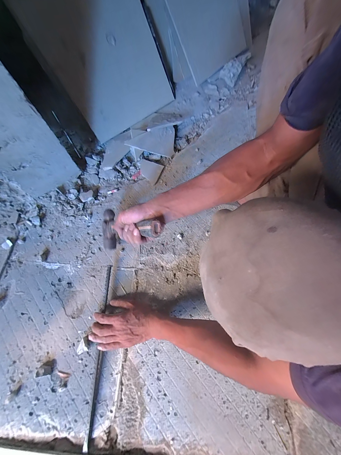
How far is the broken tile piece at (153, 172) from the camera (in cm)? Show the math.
Edges: (139, 162), (161, 172)
Physical size ≈ 9.2 cm
Apparent size = √((161 − 139)² + (172 − 162)²) = 24 px
Focal length ≈ 170 px
Distance from the camera = focal length × physical size ÷ apparent size = 170 × 9.2 ÷ 24 = 65.2 cm
